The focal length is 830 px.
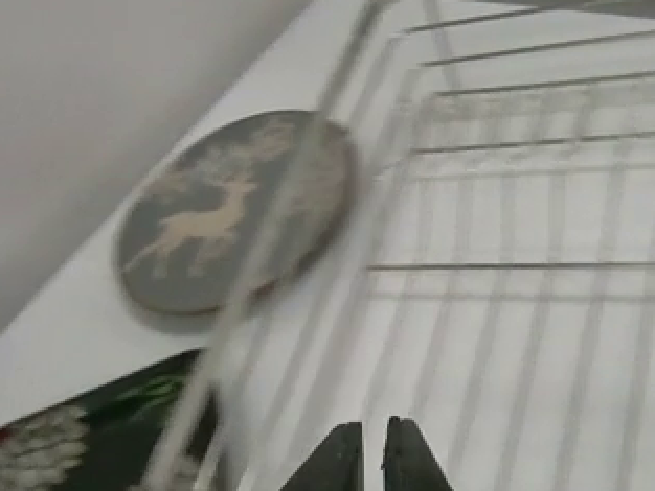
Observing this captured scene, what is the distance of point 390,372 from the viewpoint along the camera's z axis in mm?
505

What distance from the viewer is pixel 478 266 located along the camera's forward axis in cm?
52.8

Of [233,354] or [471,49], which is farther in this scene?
[471,49]

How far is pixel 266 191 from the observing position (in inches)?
26.71

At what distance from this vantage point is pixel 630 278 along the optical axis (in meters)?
0.47

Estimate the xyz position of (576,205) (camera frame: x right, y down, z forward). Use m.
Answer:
(0.162, -0.026, 0.532)

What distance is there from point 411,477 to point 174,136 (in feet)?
2.46

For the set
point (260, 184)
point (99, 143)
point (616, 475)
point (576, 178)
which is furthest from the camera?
point (99, 143)

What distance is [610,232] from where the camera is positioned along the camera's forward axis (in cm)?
50.4

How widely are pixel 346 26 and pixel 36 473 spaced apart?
0.49 meters

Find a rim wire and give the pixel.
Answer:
(373, 437)

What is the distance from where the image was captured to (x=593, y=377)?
440 millimetres

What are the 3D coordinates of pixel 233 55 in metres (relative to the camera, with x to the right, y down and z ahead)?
(-0.091, -0.185, 0.850)

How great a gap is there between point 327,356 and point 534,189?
0.590ft

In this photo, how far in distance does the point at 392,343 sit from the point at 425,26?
33.7 centimetres

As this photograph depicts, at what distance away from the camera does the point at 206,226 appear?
682mm

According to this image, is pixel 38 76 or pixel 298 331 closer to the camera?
pixel 298 331

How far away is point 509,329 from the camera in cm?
48.8
